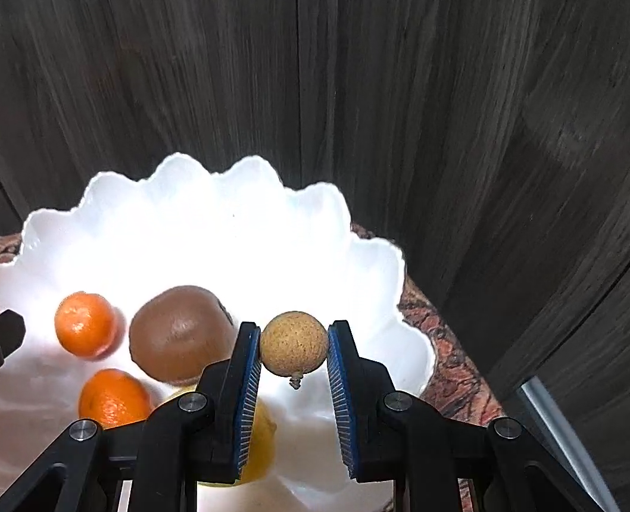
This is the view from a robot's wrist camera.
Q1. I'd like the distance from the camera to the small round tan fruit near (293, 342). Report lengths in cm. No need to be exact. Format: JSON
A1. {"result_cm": 11}

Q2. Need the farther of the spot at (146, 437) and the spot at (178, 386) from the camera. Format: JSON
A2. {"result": "spot at (178, 386)"}

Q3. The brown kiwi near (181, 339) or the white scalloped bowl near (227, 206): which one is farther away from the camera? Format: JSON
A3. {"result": "white scalloped bowl"}

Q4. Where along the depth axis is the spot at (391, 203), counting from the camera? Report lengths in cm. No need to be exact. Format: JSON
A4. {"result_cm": 39}

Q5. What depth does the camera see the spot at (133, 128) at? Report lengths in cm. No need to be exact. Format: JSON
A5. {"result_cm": 36}

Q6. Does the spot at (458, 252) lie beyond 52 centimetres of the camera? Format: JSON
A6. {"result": false}

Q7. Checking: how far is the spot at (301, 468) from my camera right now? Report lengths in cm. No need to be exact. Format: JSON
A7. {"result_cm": 17}

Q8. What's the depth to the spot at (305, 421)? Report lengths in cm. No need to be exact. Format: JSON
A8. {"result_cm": 19}

